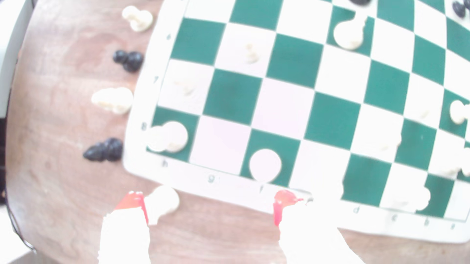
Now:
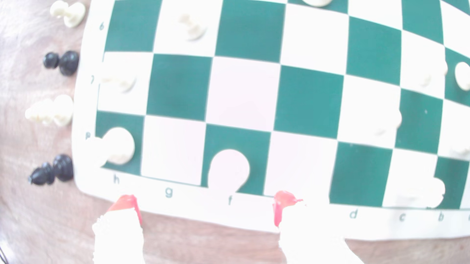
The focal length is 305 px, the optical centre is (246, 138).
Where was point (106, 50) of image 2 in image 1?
[171, 57]
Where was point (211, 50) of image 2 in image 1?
[263, 72]
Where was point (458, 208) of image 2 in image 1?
[442, 217]
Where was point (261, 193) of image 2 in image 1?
[287, 186]
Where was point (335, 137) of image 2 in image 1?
[349, 149]
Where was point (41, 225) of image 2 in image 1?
[74, 200]
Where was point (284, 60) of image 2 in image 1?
[318, 88]
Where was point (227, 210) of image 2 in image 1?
[257, 197]
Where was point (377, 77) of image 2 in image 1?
[386, 106]
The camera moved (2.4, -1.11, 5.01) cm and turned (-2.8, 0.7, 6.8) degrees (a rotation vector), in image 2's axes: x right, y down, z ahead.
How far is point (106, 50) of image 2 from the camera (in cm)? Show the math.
Match in image 1: (171, 57)
Lens distortion: too large to triangulate
Depth ≈ 18.4 cm
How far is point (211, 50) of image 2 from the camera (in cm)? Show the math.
Match in image 1: (263, 72)
Lens distortion: small
Without the rotation = (263, 72) rotated by (2.8, -0.7, -6.8) degrees = (251, 55)
Shift in x = 251 - 211 = 40 px
Pixels from centre = 251 - 246 = 5 px
Depth = (focal length × move right - pixels from centre × move ahead) / shift = (305 × 2.4 - 5 × 5.01) / 40 = (732 - 25.05) / 40 = 706.95 / 40 = 17.7 cm
